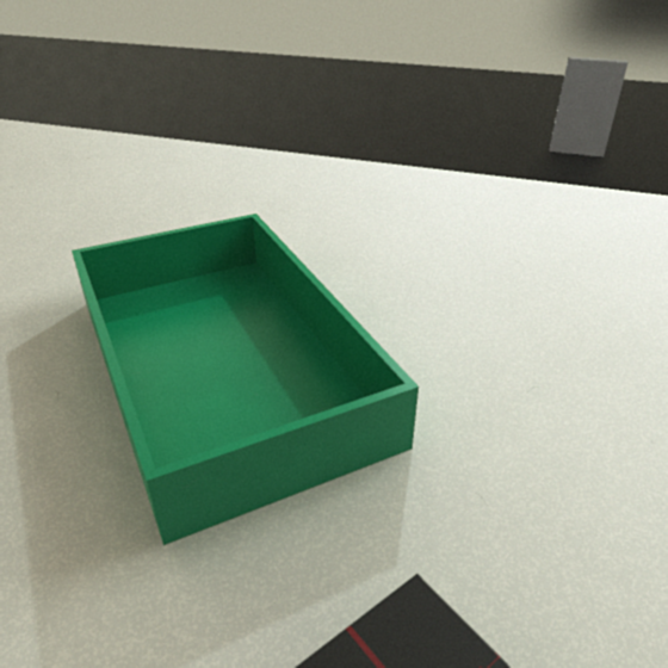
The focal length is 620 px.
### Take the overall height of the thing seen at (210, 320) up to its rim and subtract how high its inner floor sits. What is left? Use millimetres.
29 millimeters

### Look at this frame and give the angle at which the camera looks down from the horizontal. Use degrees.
36 deg

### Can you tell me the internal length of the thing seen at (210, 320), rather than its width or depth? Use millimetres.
157 millimeters

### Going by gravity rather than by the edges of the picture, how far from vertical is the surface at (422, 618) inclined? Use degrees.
90 deg

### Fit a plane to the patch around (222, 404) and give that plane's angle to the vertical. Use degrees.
90 deg

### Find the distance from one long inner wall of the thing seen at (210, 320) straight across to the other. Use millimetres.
90 millimeters

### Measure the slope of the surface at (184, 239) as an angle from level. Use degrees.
90 deg

